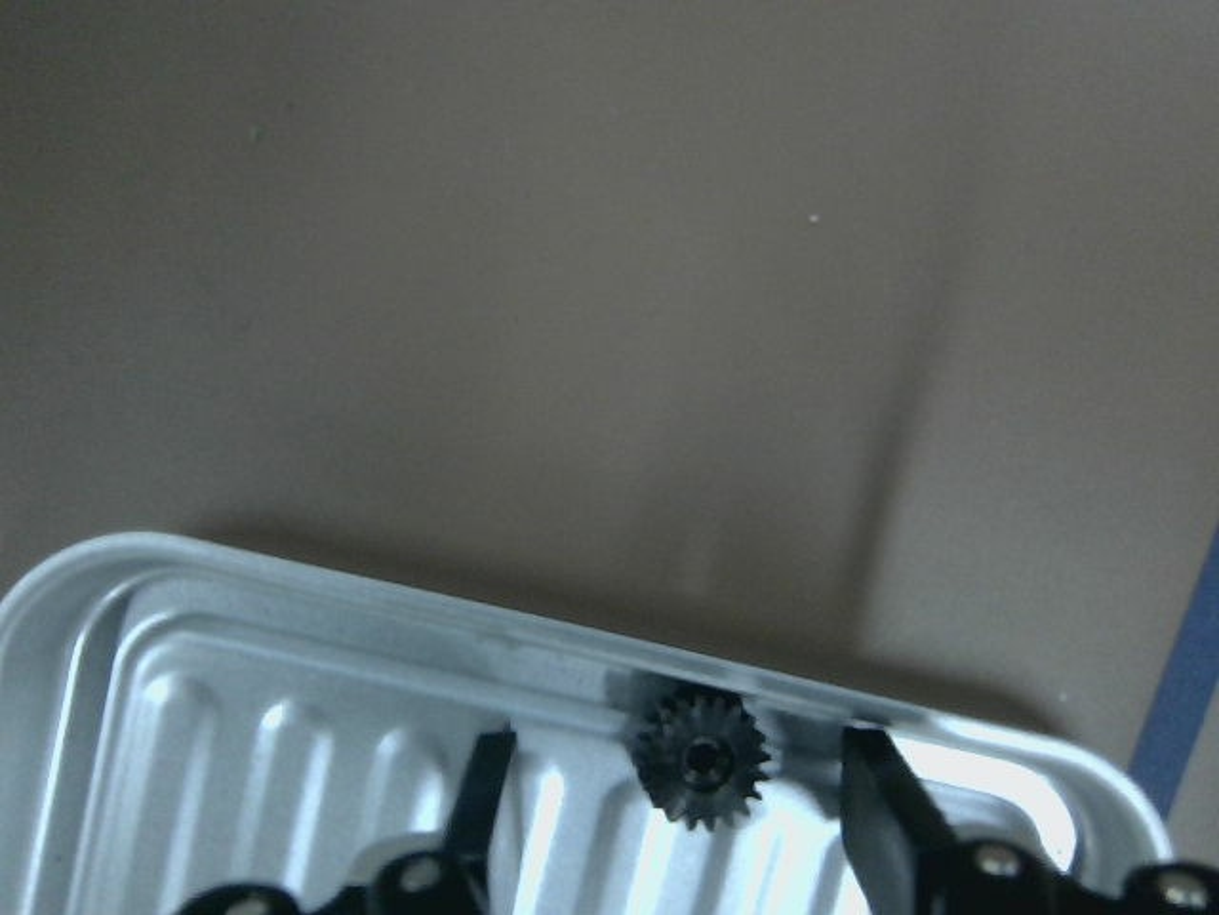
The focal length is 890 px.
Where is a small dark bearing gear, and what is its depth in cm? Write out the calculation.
Position in the image: (699, 753)
Endpoints: (671, 696), (733, 821)
Span in the image = √((733 - 671)² + (821 - 696)²) = 140 px
True span ≈ 2.1 cm
Distance = focal length · true span / span in the image = 890 · 2.1 / 140 = 13.3 cm
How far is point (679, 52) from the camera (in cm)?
14.7
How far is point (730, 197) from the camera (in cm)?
14.9
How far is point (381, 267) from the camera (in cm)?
15.0
